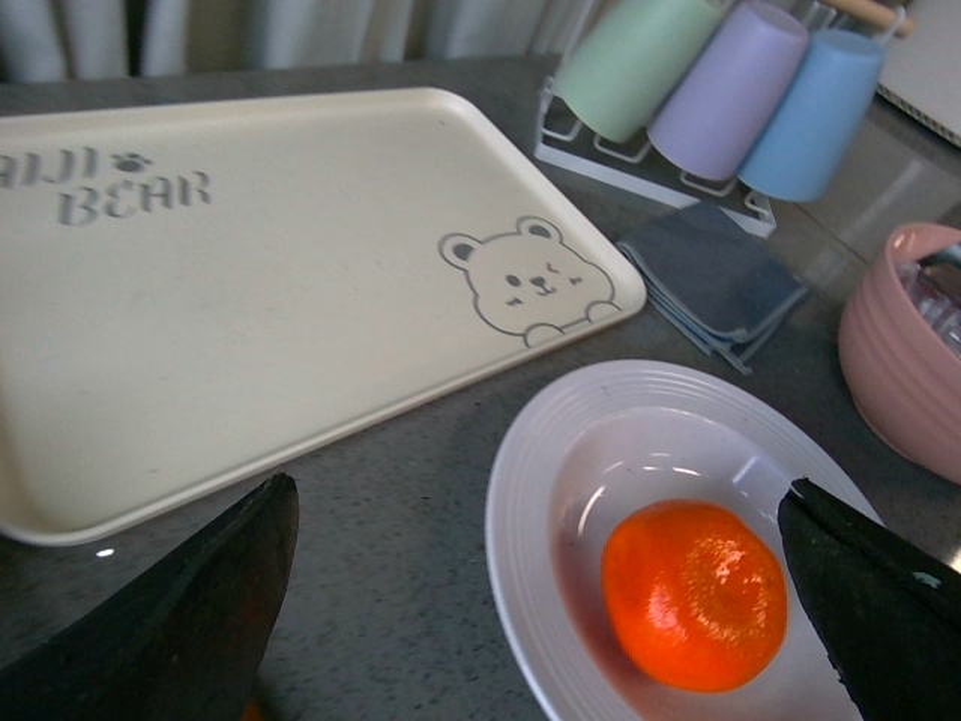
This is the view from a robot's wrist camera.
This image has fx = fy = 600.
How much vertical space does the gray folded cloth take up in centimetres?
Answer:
1.6 centimeters
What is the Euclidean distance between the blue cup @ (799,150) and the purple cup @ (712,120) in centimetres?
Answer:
7.5 centimeters
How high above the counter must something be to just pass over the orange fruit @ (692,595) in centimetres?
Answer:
5.9 centimeters
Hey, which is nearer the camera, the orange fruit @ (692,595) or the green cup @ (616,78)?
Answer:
the orange fruit
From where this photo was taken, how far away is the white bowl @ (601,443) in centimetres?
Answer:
30.0 centimeters
